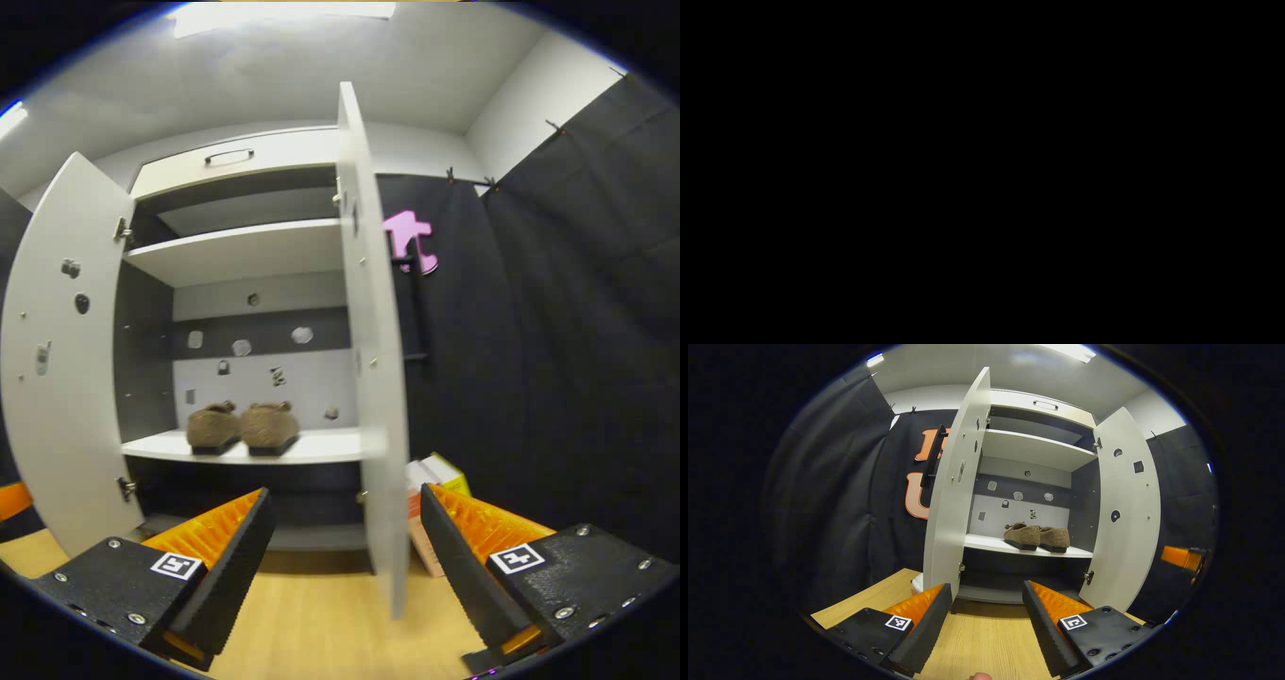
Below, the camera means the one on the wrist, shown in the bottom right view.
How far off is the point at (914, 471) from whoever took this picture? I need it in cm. 81.2
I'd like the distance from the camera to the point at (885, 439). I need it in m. 0.771
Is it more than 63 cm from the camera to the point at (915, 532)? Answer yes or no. Yes.
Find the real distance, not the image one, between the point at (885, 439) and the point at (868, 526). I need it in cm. 67.3
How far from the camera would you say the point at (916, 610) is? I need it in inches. 3.2
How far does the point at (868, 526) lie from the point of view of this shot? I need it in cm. 70.9
